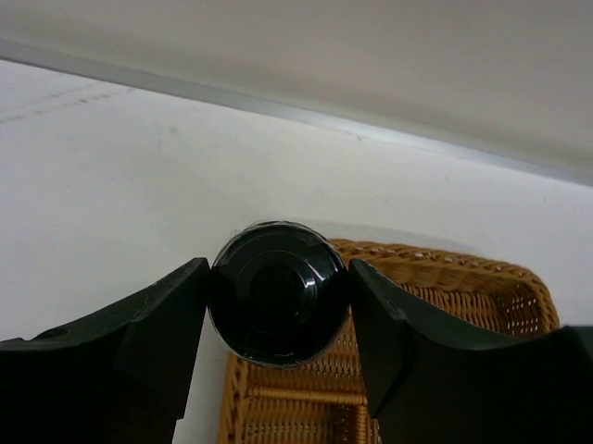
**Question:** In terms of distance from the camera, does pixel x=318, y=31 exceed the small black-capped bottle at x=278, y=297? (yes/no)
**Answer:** Yes

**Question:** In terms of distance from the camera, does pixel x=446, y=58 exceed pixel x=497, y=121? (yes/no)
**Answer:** No

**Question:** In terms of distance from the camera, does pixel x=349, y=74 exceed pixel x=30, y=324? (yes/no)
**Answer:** Yes

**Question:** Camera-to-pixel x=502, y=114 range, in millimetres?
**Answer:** 418 mm

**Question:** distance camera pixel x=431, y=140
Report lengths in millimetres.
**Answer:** 456 mm

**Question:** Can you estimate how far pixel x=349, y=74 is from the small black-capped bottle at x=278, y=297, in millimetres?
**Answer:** 330 mm

